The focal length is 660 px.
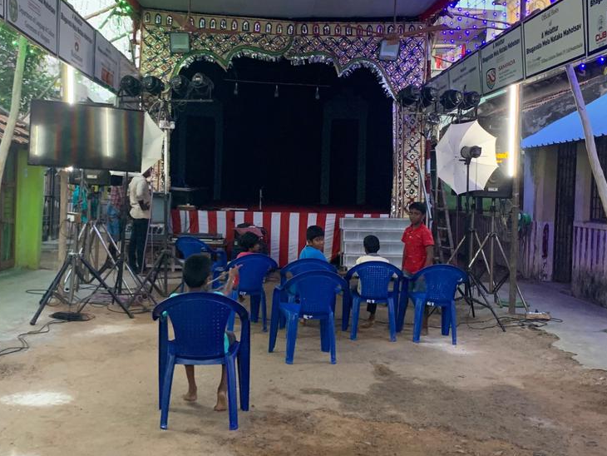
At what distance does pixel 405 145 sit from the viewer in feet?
36.3

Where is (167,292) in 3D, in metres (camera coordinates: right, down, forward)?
(-1.75, 0.82, 8.43)

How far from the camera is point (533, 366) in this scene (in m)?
5.56

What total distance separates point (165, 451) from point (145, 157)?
15.8 ft

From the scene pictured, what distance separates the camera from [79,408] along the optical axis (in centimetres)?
411

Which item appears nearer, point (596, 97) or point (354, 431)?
point (354, 431)

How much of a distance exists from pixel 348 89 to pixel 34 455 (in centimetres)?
1105

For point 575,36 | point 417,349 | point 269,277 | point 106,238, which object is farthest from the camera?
point 269,277

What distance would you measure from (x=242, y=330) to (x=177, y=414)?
684 mm

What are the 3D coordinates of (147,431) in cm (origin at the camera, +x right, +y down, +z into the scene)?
(-89, 115, 375)

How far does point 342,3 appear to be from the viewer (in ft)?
33.6

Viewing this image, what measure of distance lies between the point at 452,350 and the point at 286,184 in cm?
840

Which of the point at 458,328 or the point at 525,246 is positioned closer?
the point at 458,328

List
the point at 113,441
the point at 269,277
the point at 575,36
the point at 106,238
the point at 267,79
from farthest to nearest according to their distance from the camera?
the point at 267,79
the point at 269,277
the point at 106,238
the point at 575,36
the point at 113,441

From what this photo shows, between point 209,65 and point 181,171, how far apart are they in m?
2.18

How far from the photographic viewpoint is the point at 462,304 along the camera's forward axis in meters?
8.49

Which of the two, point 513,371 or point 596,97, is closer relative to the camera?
point 513,371

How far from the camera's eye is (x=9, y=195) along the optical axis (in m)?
10.2

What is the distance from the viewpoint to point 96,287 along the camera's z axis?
7958 millimetres

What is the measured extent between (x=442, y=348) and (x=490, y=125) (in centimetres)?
450

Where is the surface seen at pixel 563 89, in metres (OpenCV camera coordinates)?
(4.77, -2.55, 12.13)

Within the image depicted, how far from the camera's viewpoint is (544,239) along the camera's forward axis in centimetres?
1128

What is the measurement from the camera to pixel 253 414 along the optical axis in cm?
409
